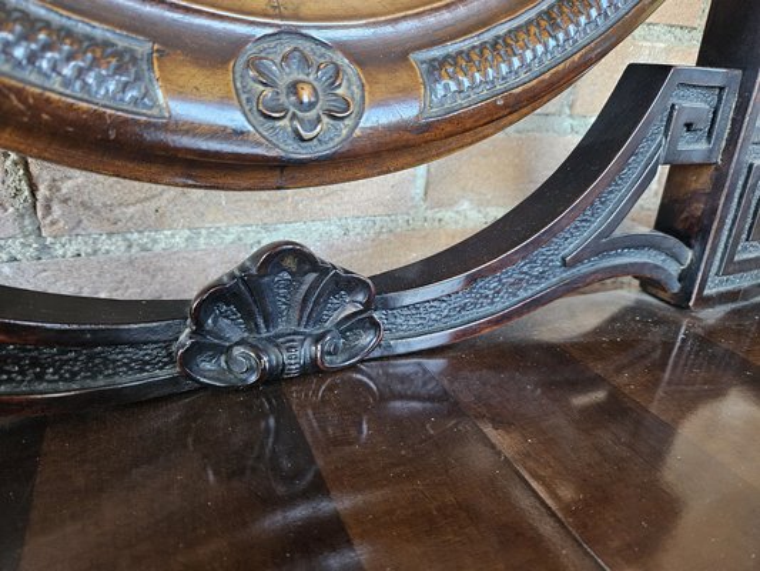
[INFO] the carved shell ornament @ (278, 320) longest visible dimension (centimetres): 8.0
